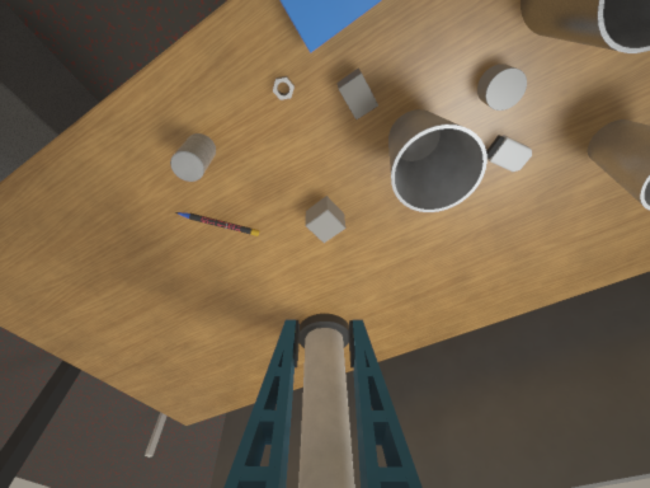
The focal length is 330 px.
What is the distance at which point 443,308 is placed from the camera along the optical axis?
0.549 m

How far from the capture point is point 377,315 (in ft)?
1.830

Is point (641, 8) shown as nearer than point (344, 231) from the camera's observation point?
Yes

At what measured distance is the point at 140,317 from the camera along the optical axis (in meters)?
0.548

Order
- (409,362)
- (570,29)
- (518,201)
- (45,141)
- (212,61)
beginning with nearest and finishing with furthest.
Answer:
(570,29) < (212,61) < (518,201) < (409,362) < (45,141)

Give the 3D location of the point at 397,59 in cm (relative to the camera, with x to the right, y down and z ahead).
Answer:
(7.2, -18.2, 32.6)

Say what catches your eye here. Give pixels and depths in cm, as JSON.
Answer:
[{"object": "cup", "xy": [433, 162], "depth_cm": 37.1}, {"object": "pen", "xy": [220, 224], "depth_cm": 43.0}, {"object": "cylinder", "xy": [193, 158], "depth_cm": 32.8}, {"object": "block", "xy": [357, 94], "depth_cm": 32.0}, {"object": "plug", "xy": [508, 153], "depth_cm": 37.5}, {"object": "nut", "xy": [283, 94], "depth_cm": 33.8}]

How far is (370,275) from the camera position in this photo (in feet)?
1.643

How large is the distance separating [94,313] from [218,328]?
19.9 centimetres

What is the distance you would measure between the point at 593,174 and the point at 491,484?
1.605 ft

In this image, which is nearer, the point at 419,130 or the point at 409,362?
the point at 419,130

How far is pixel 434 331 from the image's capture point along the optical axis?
586 mm

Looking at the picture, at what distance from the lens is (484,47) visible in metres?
0.321

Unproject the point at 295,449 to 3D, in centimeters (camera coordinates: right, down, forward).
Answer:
(-6.7, 46.1, 74.4)

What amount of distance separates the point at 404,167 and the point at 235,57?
20.7 cm

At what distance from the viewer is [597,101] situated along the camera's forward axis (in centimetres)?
35.3

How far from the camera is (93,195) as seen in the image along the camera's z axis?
410mm

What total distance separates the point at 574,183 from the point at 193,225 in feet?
1.606
